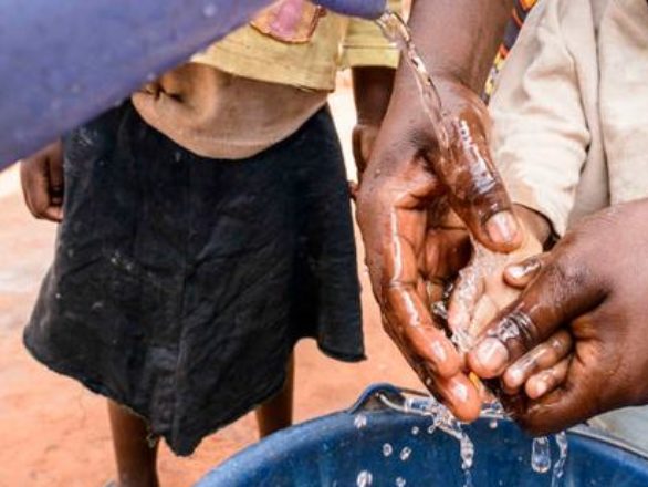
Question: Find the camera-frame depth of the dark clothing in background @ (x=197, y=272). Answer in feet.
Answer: 5.3

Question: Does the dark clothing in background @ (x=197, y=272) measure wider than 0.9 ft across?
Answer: Yes.

